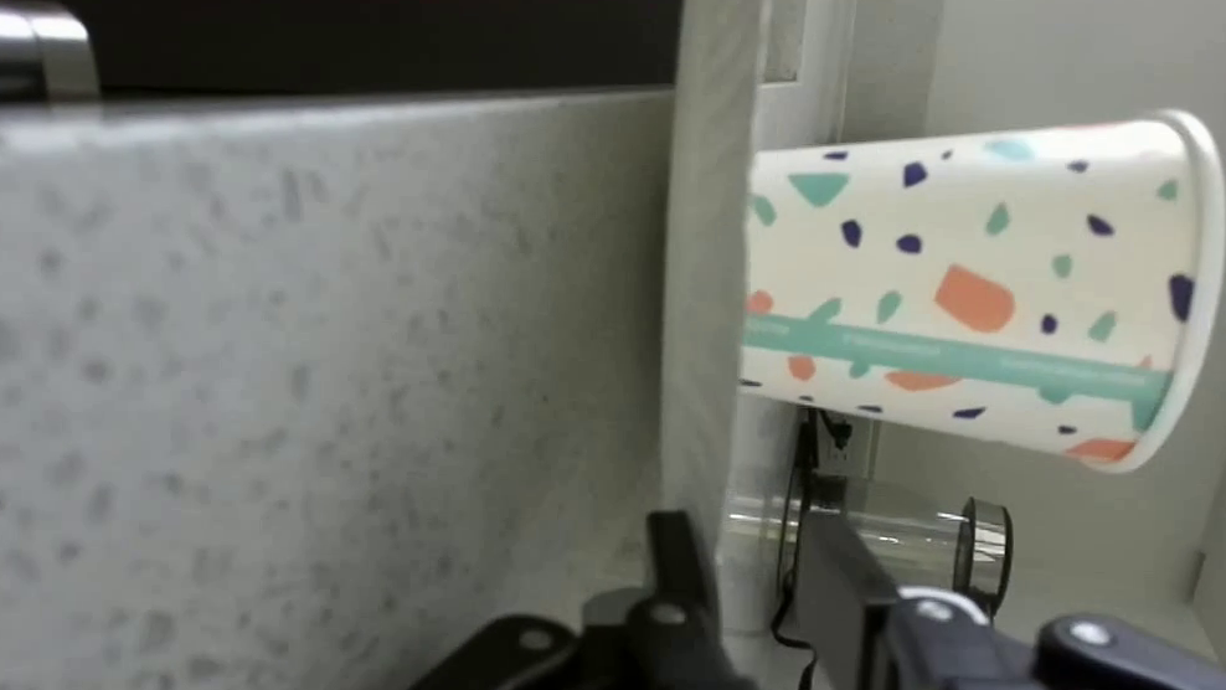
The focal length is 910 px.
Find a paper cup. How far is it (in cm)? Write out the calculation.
Pixel: (985, 267)
Edges: (978, 438), (990, 134)
Size in pixels = √((990 - 978)² + (438 - 134)²) = 304 px
True size ≈ 6.7 cm
Distance = focal length × true size / size in pixels = 910 × 6.7 / 304 = 20.1 cm
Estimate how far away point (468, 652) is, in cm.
11.8
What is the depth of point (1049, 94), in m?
1.068
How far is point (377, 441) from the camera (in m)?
0.105
